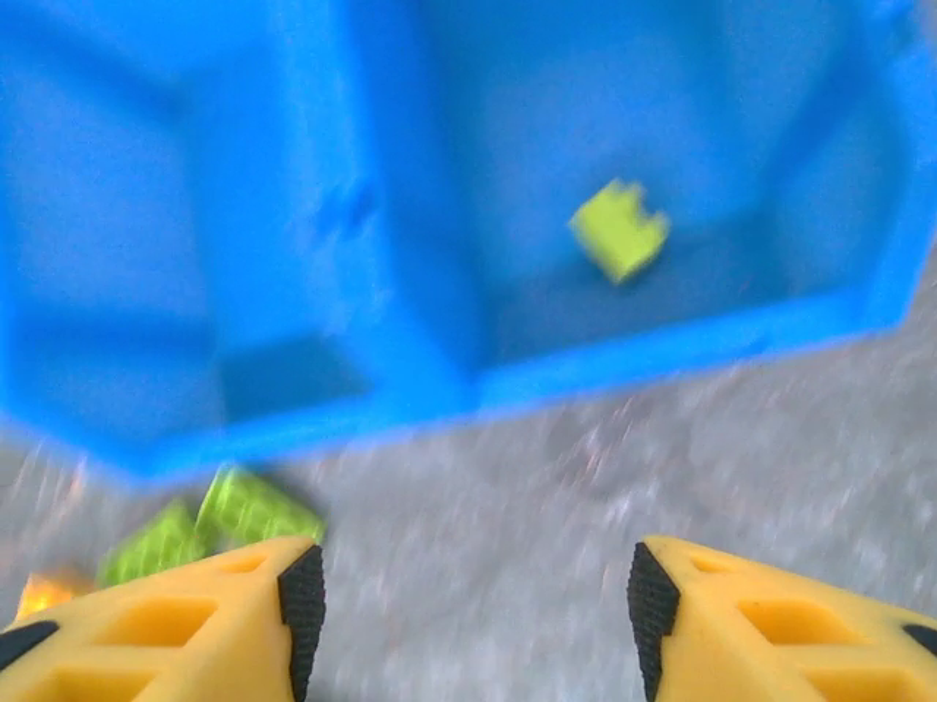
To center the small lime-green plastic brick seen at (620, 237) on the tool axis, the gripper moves 5.6 cm to the right and 1.3 cm up.
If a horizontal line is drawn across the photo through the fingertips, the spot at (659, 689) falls below it.
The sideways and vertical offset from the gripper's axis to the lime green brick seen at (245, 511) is 11.6 cm to the left and 12.8 cm down.
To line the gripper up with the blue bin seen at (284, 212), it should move 10.1 cm to the left and 0.4 cm up.
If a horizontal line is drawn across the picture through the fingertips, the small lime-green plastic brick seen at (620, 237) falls above it.
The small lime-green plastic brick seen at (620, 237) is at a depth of 22.2 cm.
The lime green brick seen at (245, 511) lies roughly 23.1 cm from the fingertips.
